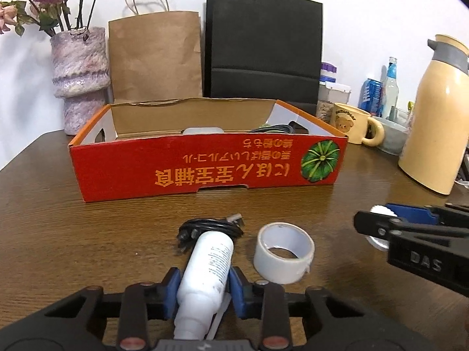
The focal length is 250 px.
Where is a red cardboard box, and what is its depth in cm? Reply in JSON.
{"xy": [132, 151], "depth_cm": 23.0}
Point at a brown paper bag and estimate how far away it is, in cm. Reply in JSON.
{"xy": [154, 50], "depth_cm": 43.4}
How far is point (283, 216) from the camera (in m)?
0.244
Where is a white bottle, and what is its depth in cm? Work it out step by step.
Location: (202, 287)
Opposite edges: (181, 281), (223, 292)
Apparent span = √((223 − 181)² + (292 − 281)²) = 43 px
Physical span ≈ 2.4 cm
Distance = focal length × physical span / apparent span = 250 × 2.4 / 43 = 14.0 cm
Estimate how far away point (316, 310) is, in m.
0.076
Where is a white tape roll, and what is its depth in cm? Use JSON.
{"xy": [276, 269], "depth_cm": 16.6}
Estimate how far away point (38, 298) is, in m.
0.151
